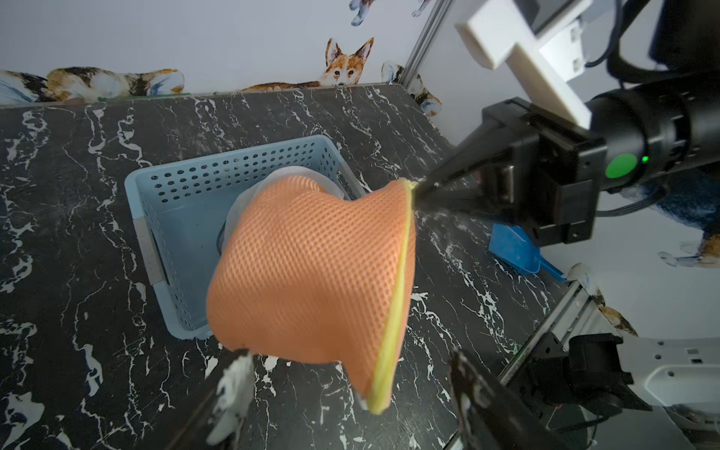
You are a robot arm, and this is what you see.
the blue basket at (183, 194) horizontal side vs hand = left
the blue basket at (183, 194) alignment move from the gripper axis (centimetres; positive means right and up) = (-24, -5)
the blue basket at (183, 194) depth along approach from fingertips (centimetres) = 28
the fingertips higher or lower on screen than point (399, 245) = lower
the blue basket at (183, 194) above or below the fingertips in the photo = above
